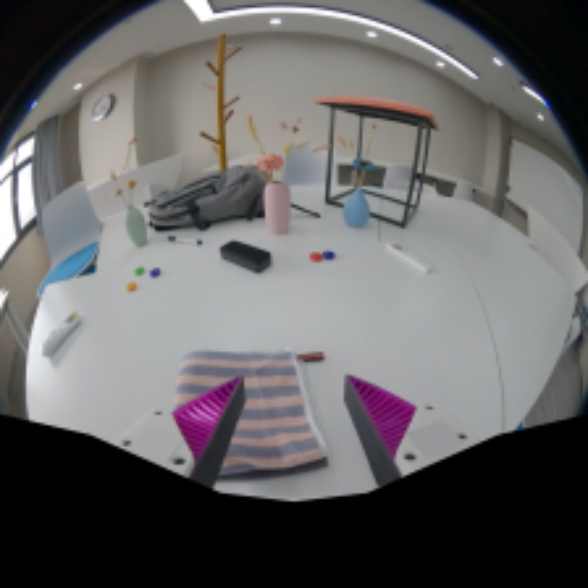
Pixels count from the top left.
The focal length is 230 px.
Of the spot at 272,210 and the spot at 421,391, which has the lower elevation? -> spot at 421,391
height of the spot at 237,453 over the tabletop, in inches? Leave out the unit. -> 1.2
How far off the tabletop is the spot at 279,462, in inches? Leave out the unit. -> 1.1
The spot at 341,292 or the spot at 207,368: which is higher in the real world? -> spot at 207,368
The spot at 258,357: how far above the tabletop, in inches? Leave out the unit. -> 0.7
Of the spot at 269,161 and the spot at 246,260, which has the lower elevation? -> spot at 246,260
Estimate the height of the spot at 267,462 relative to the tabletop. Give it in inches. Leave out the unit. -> 1.1
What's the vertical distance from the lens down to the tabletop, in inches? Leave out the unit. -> 11.6
